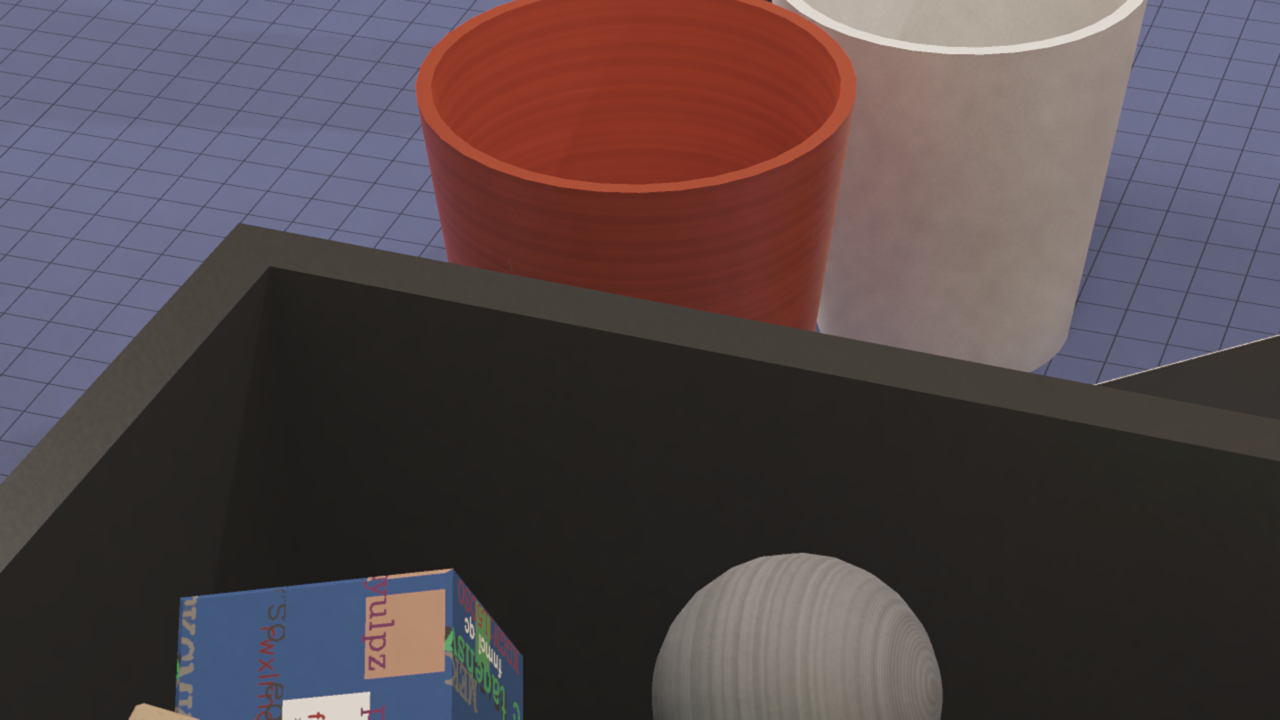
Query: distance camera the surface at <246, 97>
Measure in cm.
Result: 86.8
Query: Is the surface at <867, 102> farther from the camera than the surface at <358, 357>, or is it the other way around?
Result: surface at <867, 102>
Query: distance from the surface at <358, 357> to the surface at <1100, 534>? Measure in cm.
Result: 12.8
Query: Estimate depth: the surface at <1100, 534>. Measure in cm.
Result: 53.8
